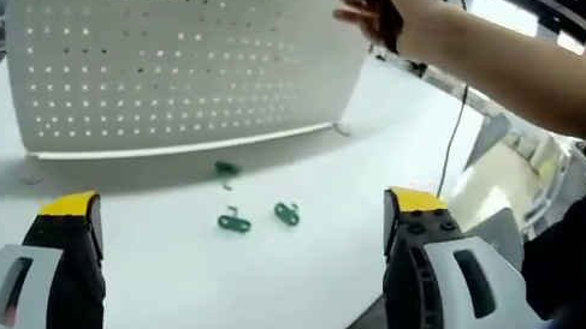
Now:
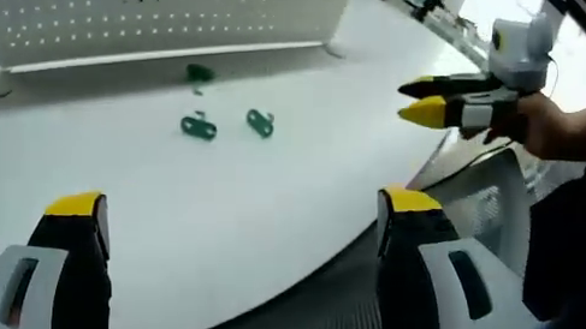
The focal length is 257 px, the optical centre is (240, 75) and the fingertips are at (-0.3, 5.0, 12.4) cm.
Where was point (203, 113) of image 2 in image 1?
[235, 209]
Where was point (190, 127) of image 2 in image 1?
[226, 224]
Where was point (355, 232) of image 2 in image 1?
[370, 302]
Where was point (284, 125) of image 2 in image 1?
[308, 212]
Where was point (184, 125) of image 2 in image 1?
[221, 222]
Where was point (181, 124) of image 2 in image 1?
[217, 222]
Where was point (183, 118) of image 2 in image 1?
[219, 216]
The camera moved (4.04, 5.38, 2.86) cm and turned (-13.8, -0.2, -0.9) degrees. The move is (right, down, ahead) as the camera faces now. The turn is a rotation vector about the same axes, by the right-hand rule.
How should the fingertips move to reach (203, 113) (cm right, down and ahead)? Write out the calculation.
Same point in image 1: (235, 209)
Lens distortion: noticeable, but triangulation still works here
Without the rotation = (235, 209) rotated by (13.8, 0.2, 0.9) degrees = (235, 138)
Disparity in x = 235 - 203 = 32 px
Pixels from centre = 235 - 240 = -5 px
Depth = (focal length · move right - pixels from centre · move ahead) / disparity = (257 · 4.04 - (-5) · 2.86) / 32 = (1038.28 - (-14.3)) / 32 = 1052.58 / 32 = 32.9 cm
Right of the camera ≈ -4.7 cm
Down from the camera ≈ 5.0 cm
From the fingertips = (right, down, depth) - fingertips = (-4.7, 5.0, 32.9) - (-0.3, 5.0, 12.4) = (-4.4, 0.0, 20.5) cm
Would closing now pinch that exact spot? no
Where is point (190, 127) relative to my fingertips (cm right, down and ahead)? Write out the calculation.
Same point in image 1: (226, 224)
Lens distortion: noticeable, but triangulation still works here
Without the rotation = (226, 224) rotated by (13.8, 0.2, 0.9) degrees = (227, 150)
Disparity in x = 227 - 190 = 37 px
Pixels from centre = 227 - 240 = -13 px
Depth = (focal length · move right - pixels from centre · move ahead) / disparity = (257 · 4.04 - (-13) · 2.86) / 37 = (1038.28 - (-37.18)) / 37 = 1075.46 / 37 = 29.1 cm
Right of the camera ≈ -5.8 cm
Down from the camera ≈ 6.2 cm
From the fingertips = (right, down, depth) - fingertips = (-5.8, 6.2, 29.1) - (-0.3, 5.0, 12.4) = (-5.5, 1.2, 16.7) cm
Would closing now pinch that exact spot? no
